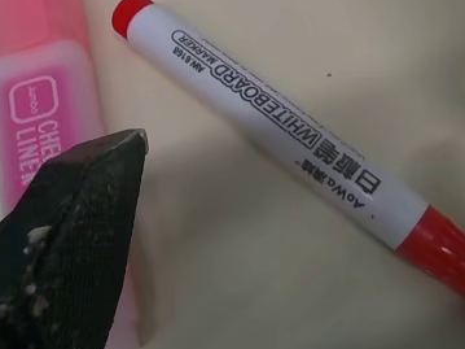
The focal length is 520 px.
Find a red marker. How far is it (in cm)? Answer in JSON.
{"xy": [306, 156], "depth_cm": 11.9}
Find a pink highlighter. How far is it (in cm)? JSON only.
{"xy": [40, 123], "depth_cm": 12.1}
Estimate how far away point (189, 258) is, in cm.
12.1
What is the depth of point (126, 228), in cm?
9.2
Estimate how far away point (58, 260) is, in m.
0.06
